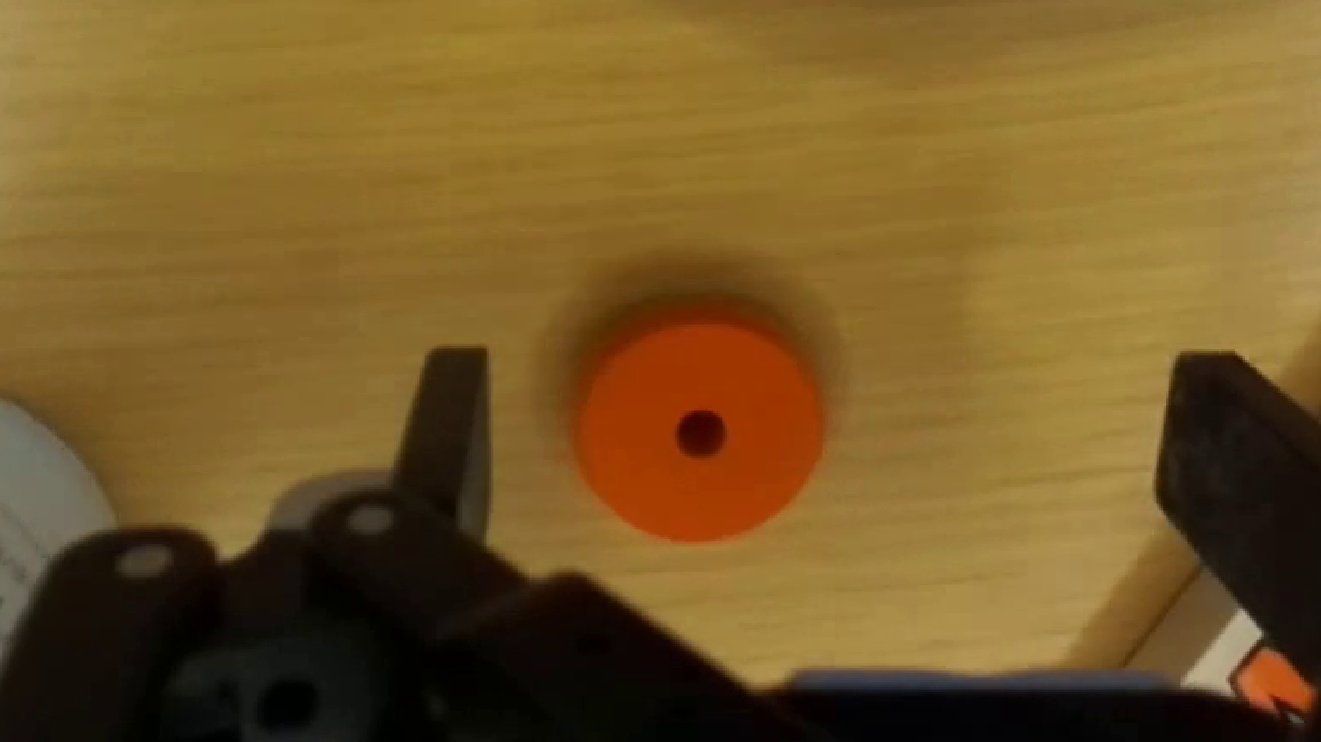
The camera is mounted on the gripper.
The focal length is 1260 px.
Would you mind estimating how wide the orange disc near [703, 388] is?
approx. 1.5 inches

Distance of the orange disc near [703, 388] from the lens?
approx. 7.2 inches

